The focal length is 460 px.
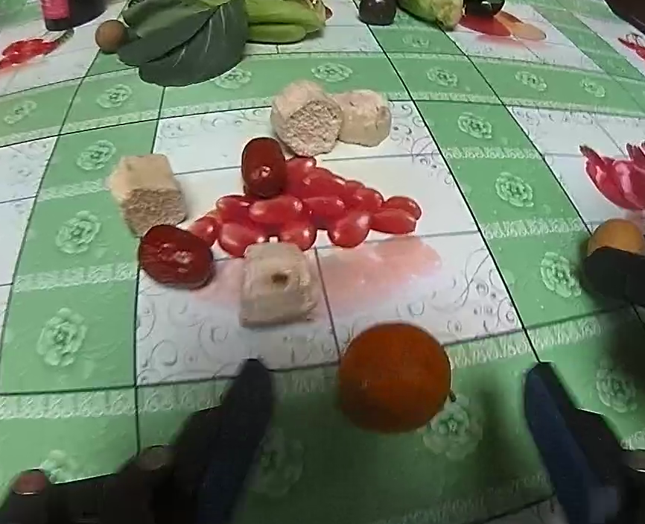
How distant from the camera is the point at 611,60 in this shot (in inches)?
12.69

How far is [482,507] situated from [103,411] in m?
0.120

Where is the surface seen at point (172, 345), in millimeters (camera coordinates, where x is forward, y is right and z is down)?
(146, -51, 27)

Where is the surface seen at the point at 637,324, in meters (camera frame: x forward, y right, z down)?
(0.156, 0.129, 0.027)

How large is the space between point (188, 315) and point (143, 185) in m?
0.048

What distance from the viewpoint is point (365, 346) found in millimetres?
120

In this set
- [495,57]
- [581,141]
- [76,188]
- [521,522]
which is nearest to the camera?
[521,522]

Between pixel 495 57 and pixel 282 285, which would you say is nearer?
pixel 282 285

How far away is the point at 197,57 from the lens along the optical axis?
242 millimetres

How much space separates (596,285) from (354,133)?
125 millimetres

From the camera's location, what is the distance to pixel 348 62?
261 mm

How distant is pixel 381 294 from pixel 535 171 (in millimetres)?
114

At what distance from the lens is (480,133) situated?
0.736 ft

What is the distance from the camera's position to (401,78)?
0.830 feet

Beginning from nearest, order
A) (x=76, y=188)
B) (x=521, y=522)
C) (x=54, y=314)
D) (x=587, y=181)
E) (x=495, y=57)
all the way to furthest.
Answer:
(x=521, y=522)
(x=54, y=314)
(x=76, y=188)
(x=587, y=181)
(x=495, y=57)

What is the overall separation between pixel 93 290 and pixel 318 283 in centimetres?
8.5

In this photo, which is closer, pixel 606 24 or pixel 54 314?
pixel 54 314

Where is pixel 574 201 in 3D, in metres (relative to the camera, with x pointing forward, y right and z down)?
(0.199, 0.122, -0.030)

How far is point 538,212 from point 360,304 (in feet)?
0.323

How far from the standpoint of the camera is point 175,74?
0.788 ft

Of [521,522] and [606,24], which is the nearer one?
[521,522]

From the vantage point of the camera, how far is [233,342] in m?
0.148

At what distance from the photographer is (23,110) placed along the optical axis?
0.228m
